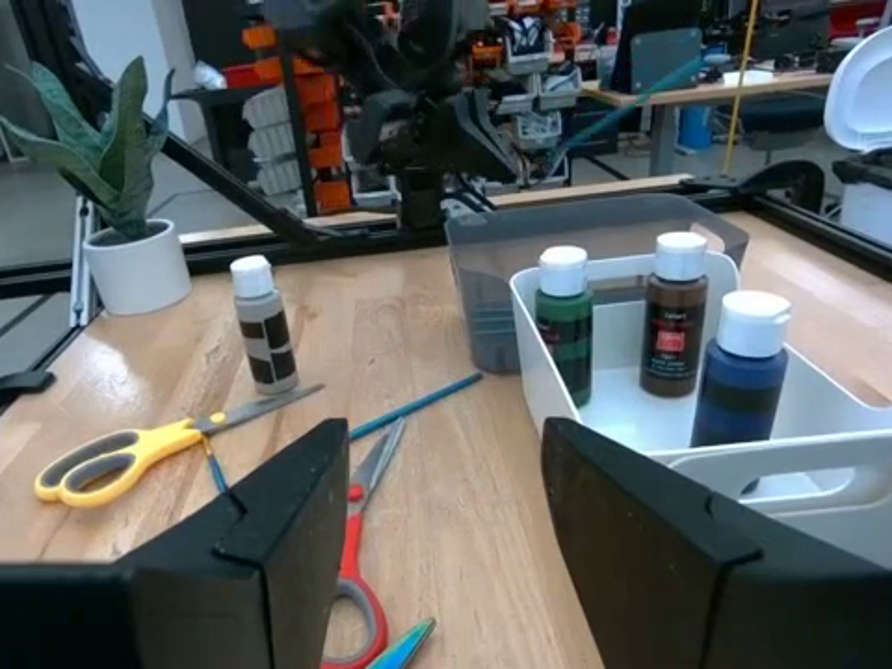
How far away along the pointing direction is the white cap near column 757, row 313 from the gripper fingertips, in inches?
6.1 inches
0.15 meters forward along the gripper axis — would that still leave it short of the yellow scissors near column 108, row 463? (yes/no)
yes
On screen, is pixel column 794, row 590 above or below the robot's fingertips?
below
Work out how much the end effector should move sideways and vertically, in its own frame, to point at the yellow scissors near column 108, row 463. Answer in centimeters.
18.7 centimeters left, then 15.7 centimeters down
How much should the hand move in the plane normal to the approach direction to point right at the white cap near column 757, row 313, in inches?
6.2 inches right, then 1.1 inches down
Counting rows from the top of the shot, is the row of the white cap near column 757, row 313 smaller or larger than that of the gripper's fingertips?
smaller
